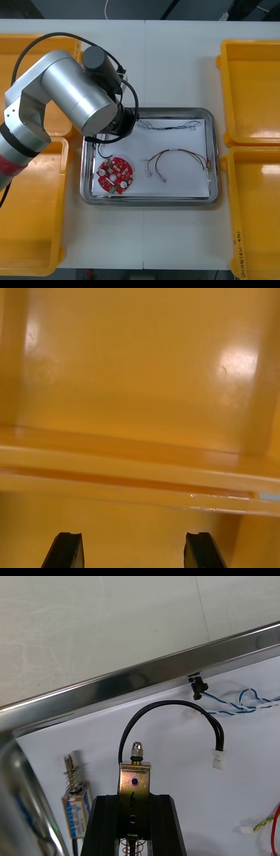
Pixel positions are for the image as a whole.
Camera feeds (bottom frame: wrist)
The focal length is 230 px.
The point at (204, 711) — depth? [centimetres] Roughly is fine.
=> around 15 centimetres
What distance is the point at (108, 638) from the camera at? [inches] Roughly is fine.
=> around 5 inches
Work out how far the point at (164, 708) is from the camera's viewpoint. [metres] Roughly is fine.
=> around 0.15 metres
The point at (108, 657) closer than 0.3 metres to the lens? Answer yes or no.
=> yes
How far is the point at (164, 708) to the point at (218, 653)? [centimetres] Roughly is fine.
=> around 5 centimetres
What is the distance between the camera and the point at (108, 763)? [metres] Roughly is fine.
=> around 0.15 metres
